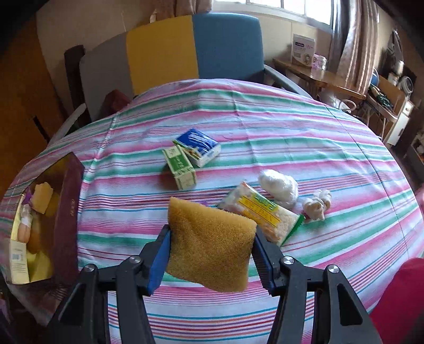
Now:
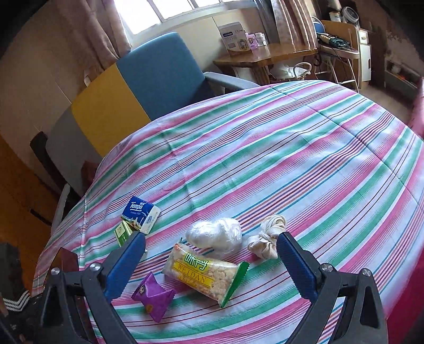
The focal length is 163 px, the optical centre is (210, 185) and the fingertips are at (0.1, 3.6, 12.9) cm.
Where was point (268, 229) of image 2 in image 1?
[322, 196]
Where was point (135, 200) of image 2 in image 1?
[197, 133]
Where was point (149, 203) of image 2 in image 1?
[212, 140]
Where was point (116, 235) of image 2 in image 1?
[166, 155]
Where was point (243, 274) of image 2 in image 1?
[298, 225]
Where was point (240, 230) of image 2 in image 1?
[297, 192]
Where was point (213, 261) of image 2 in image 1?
[279, 206]
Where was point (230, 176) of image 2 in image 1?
[289, 152]
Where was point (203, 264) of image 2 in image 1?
[273, 205]
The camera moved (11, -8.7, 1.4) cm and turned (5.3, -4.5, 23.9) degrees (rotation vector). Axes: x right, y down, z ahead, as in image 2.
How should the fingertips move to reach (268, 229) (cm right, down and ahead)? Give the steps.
Match in image 1: (322, 196)
Lens distortion: too large to triangulate
Depth ~ 17.1 cm
Right of the camera ~ 6.5 cm
Down from the camera ~ 5.0 cm
Offset = (right, down, depth) - fingertips = (6.5, 5.0, 17.1) - (0.1, 3.6, 12.9) = (6.4, 1.4, 4.2) cm
Between the fingers? no
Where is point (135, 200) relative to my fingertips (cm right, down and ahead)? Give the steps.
Match in image 1: (197, 133)
Lens distortion: too large to triangulate
Depth ~ 28.8 cm
Right of the camera ~ -14.3 cm
Down from the camera ~ 3.1 cm
Offset = (right, down, depth) - fingertips = (-14.3, 3.1, 28.8) - (0.1, 3.6, 12.9) = (-14.4, -0.5, 15.9) cm
Between the fingers? no
